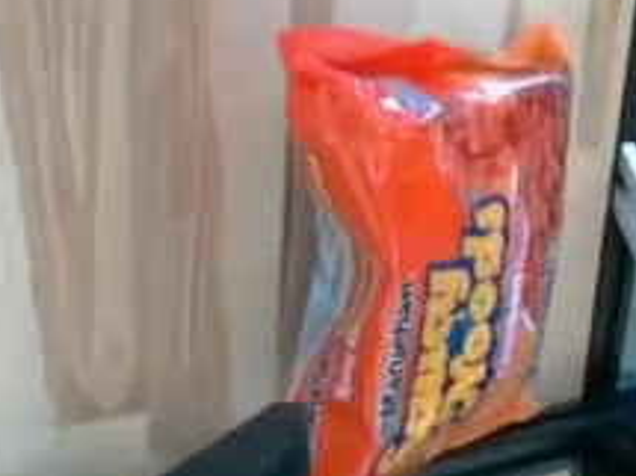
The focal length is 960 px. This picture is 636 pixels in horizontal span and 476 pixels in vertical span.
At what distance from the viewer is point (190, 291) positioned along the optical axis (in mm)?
292

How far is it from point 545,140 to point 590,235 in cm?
9.3

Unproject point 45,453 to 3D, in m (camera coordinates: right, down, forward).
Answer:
(-0.078, 0.063, 0.283)

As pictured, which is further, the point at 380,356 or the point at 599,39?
the point at 599,39

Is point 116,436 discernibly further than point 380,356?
Yes

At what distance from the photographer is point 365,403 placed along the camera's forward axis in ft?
0.832

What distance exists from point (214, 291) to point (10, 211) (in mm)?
65

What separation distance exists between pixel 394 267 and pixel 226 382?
8.7cm

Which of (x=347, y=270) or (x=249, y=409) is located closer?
(x=347, y=270)

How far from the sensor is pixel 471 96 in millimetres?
262

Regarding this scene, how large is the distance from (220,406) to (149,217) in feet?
0.223

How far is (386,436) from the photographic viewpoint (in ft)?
0.850

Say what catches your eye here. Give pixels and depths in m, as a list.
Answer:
- red packet (430, 273): 0.254 m

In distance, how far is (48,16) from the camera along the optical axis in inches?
9.96

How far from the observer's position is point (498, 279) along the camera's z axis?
28.0 cm

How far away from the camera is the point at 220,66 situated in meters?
0.279

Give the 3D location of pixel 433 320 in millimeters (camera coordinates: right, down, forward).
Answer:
(32, 23, 260)

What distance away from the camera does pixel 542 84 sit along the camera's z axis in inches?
11.29
